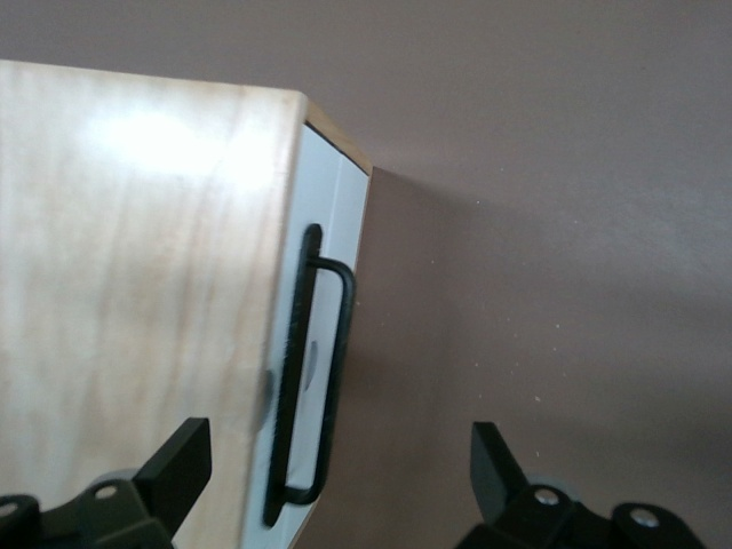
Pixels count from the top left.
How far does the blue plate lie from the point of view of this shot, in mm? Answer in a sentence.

The camera can't see the blue plate from here.

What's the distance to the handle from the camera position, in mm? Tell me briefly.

Maybe 278 mm.

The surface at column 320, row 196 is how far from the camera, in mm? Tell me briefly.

284 mm or so.

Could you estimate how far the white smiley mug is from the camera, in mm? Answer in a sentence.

There isn't a white smiley mug in this view.

